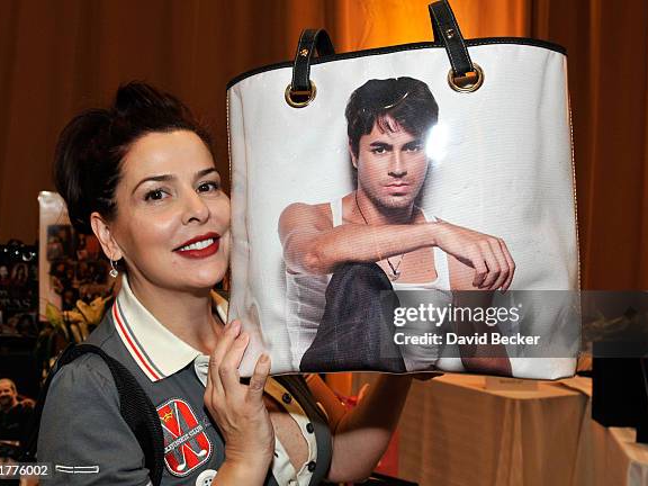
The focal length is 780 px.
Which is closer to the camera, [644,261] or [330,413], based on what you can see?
[330,413]

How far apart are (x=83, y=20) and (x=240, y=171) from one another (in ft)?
9.85

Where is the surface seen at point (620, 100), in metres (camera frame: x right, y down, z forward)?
(1.54, -0.74, 4.08)

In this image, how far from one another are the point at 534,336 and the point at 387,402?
1.88ft

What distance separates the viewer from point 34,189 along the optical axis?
11.9 ft

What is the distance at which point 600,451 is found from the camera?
1.92m

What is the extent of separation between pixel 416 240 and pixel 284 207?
0.18m

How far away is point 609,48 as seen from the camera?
4.13m

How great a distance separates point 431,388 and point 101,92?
6.99ft

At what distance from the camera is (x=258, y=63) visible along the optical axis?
3.98 meters

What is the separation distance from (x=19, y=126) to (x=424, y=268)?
10.3 ft

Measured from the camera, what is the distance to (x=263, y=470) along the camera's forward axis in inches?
44.0

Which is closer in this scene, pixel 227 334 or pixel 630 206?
pixel 227 334

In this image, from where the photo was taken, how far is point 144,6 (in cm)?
379

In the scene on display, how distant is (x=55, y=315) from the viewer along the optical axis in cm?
203

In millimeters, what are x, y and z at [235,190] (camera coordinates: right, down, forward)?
(-120, -71, 1063)

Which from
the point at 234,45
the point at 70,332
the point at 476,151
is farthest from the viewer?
the point at 234,45

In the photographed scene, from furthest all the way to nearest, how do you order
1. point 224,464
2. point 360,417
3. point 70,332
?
point 70,332
point 360,417
point 224,464

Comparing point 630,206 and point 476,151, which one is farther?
point 630,206

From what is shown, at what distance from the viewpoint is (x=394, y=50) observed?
0.93 m

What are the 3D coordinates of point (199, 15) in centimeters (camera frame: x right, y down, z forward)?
(-61, -112, 386)

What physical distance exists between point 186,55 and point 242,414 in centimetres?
304

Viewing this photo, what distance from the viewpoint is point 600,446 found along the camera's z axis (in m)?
1.92
